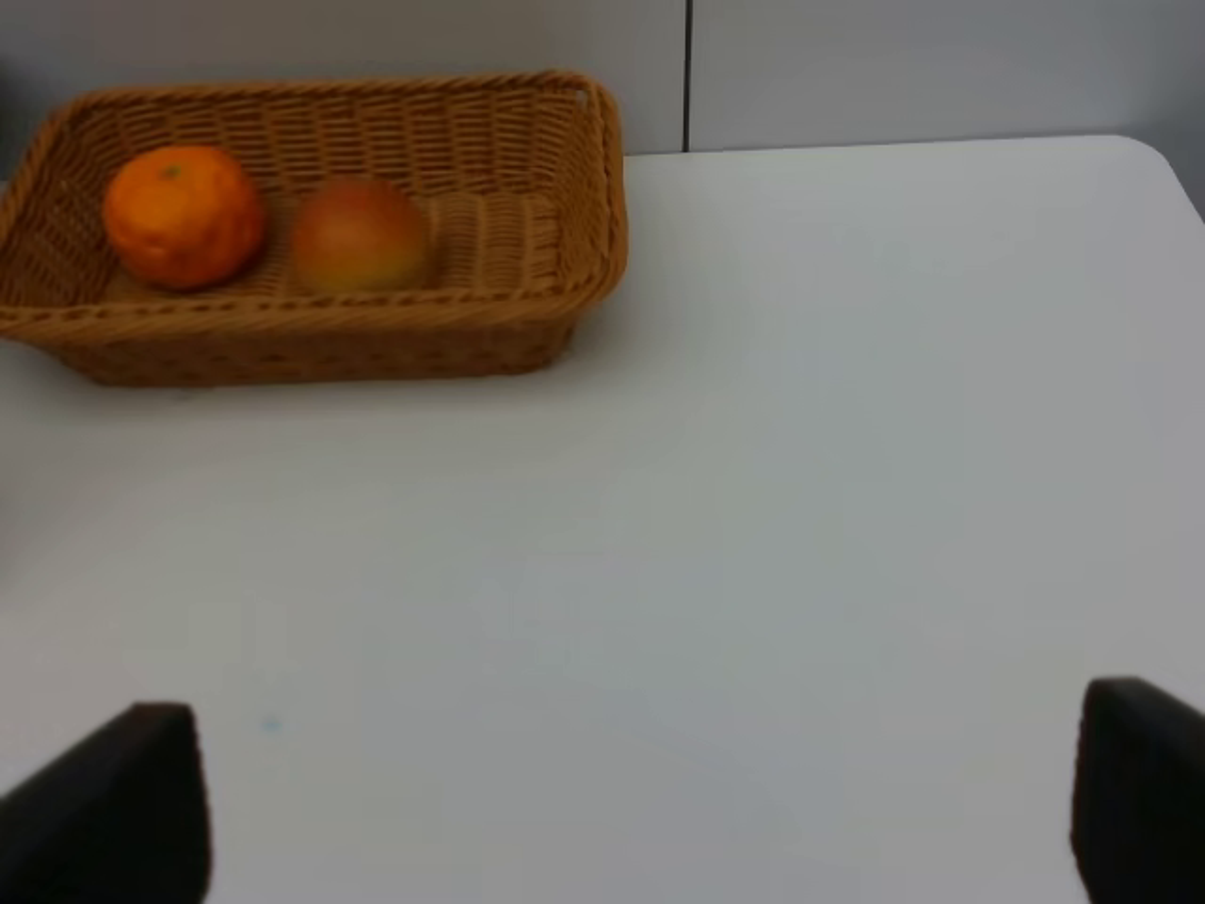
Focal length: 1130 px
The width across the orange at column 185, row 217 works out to 7.1 cm.
